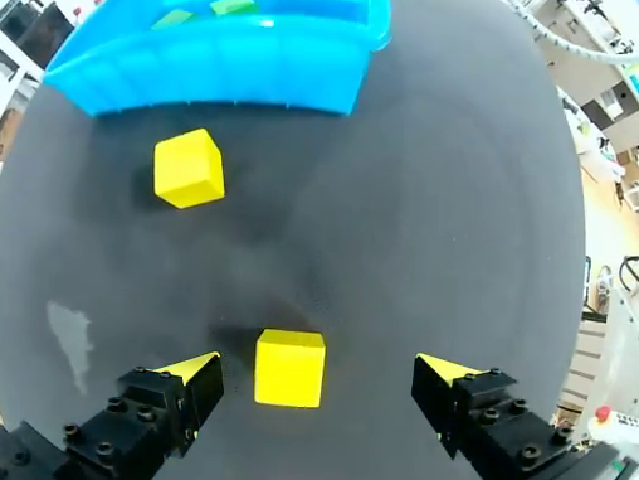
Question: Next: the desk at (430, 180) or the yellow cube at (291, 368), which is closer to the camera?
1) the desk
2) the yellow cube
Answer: 2

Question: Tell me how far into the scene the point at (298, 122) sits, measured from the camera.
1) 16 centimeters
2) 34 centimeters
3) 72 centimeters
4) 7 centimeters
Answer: 1

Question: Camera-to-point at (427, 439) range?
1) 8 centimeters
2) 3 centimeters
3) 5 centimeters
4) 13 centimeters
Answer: 4

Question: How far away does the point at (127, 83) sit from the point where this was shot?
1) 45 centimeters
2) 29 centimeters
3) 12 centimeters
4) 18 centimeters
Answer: 3

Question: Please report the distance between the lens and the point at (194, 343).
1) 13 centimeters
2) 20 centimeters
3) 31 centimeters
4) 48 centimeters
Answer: 1

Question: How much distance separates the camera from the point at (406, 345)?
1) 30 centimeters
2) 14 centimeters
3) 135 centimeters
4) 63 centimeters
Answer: 2

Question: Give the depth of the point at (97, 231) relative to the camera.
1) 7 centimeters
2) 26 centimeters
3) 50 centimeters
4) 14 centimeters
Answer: 4

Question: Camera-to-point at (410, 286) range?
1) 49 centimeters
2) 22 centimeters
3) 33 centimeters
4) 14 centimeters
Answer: 4

